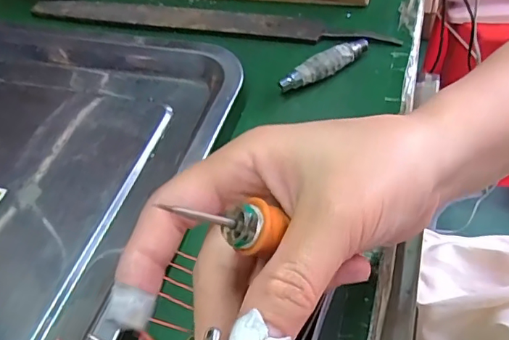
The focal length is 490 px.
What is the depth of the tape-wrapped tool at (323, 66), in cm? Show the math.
Opposite edges: (278, 86), (368, 44)
Actual size parallel to the image plane: about 6.8 cm
Size in pixels = sqrt((368 - 278)^2 + (86 - 44)^2) = 99 px
Distance = focal length * actual size / size in pixels = 490 * 6.8 / 99 = 33.7 cm
